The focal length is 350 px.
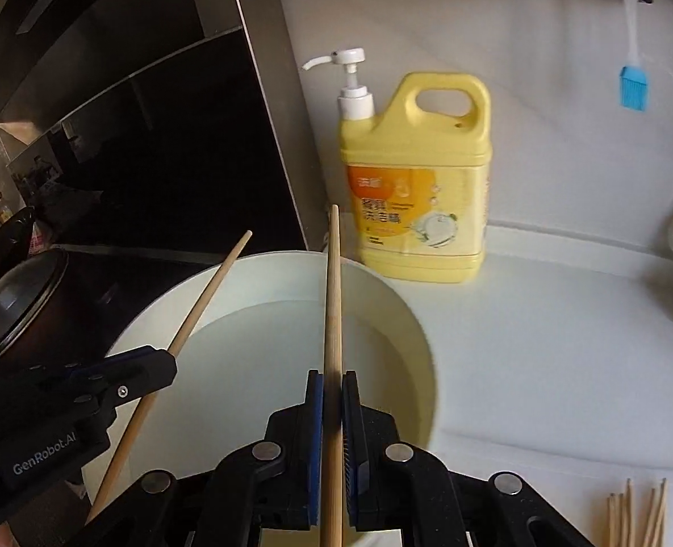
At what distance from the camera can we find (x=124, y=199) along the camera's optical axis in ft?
1.63

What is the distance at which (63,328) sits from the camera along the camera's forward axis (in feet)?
0.84

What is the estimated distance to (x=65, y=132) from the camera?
17.40 inches

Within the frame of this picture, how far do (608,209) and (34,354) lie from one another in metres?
0.61

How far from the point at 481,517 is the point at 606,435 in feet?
0.83

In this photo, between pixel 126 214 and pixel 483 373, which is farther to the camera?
pixel 126 214

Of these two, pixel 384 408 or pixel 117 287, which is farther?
pixel 117 287

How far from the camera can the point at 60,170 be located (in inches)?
21.01

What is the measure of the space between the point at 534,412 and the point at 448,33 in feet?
1.16

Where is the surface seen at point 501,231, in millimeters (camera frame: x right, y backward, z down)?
(194, -379, -53)

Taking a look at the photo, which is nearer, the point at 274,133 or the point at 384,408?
the point at 384,408

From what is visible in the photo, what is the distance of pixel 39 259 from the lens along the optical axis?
28.5 centimetres

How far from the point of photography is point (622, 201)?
0.29m

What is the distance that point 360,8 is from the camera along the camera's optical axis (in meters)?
0.28

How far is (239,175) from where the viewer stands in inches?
14.92

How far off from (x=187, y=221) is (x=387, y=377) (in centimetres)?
35.8

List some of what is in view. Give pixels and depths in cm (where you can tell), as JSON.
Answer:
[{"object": "white cutting board", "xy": [526, 461], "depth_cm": 20.1}, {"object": "white counter", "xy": [555, 325], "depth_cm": 29.9}, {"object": "lidded pot", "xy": [9, 303]}]

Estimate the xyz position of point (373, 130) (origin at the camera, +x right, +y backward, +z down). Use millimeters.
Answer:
(33, -285, -124)
